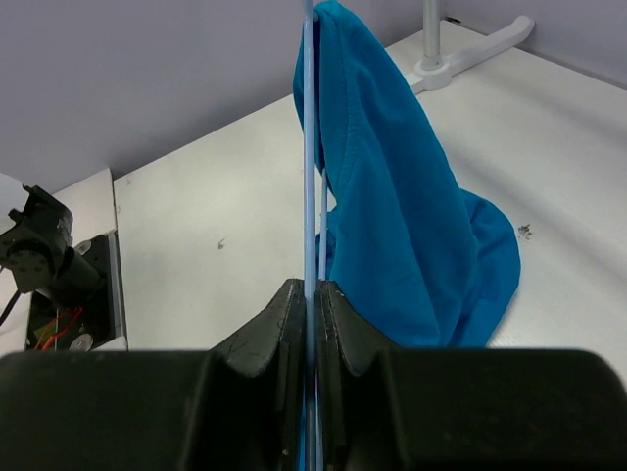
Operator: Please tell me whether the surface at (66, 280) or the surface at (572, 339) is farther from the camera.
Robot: The surface at (66, 280)
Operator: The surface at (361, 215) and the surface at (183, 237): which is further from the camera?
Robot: The surface at (183, 237)
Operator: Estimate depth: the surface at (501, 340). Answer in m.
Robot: 0.335 meters
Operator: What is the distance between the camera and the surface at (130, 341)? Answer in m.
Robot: 0.441 meters
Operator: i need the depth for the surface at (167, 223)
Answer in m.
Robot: 0.565 meters
